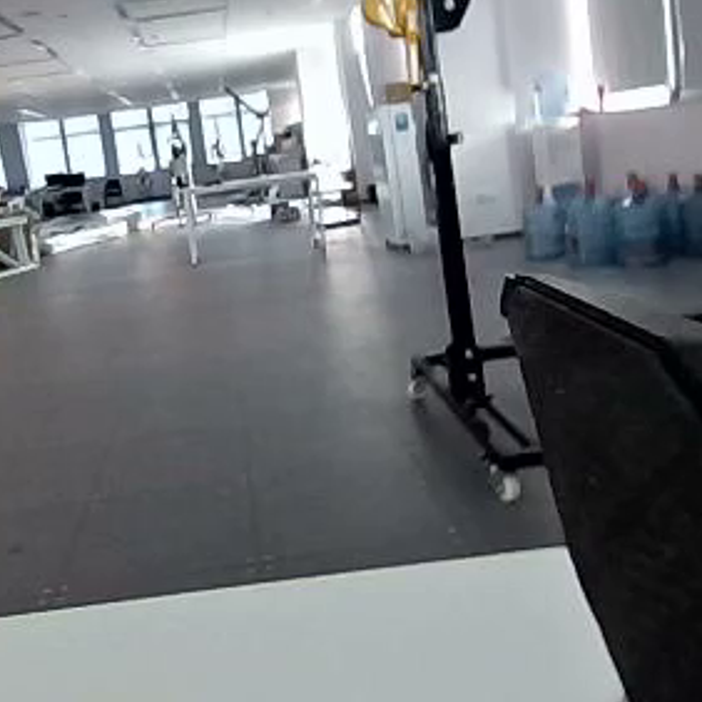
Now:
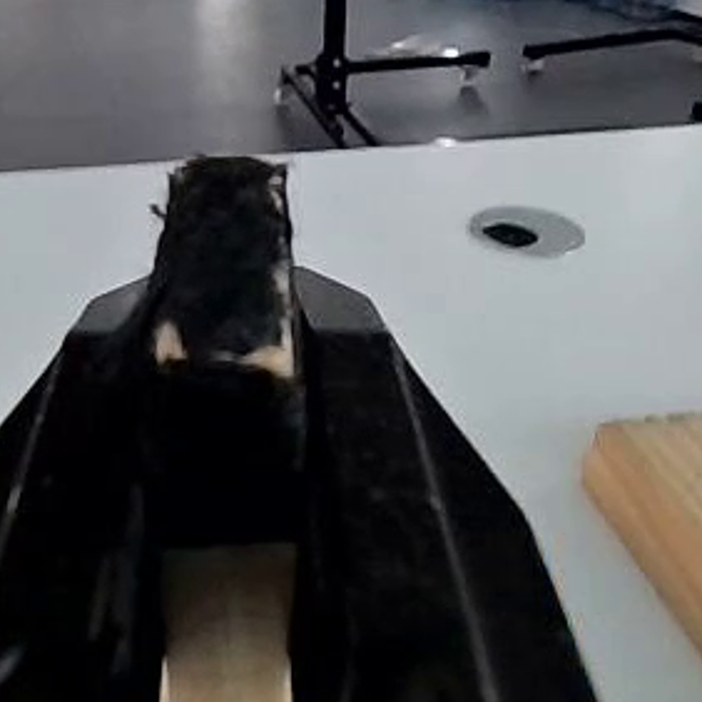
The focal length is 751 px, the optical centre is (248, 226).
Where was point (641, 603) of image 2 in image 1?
out of view
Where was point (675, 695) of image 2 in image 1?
out of view
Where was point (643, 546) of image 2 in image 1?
out of view
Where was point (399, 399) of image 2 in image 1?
out of view
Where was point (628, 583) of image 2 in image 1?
out of view
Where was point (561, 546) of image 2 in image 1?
out of view
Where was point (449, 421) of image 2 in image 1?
out of view
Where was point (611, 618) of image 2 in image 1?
out of view
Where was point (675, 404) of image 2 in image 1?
out of view
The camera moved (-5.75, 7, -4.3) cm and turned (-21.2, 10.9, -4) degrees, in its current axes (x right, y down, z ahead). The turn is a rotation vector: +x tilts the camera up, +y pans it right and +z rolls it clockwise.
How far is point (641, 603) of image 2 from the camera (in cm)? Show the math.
Match in image 1: out of view, so can't triangulate
Estimated depth ≈ 21.6 cm
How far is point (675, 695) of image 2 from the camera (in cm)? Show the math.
Match in image 1: out of view, so can't triangulate
Estimated depth ≈ 19.4 cm
